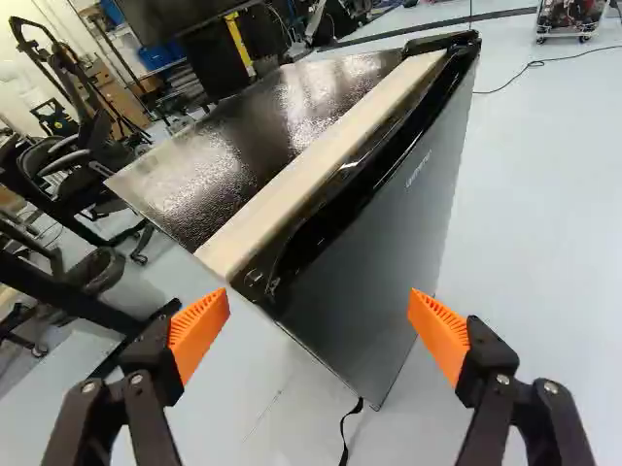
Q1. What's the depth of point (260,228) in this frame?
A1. 18.6 cm.

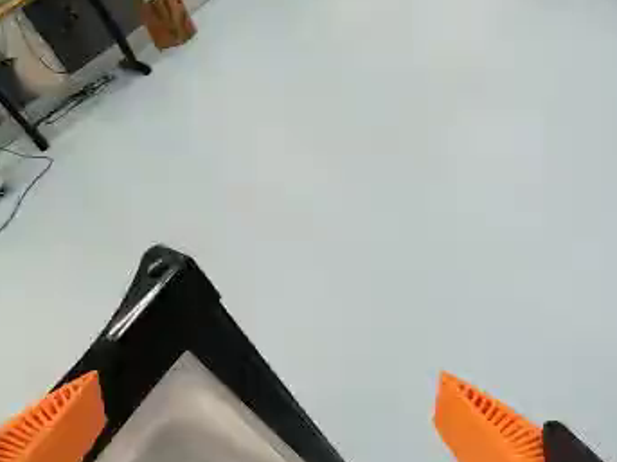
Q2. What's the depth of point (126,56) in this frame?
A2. 311.6 cm.

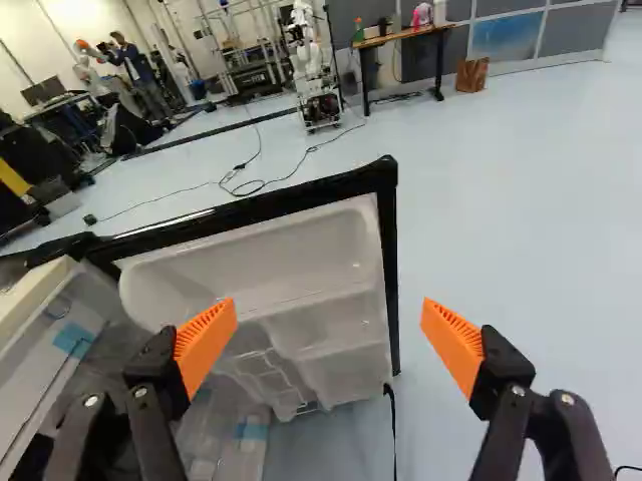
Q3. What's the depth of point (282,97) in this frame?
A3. 489.8 cm.

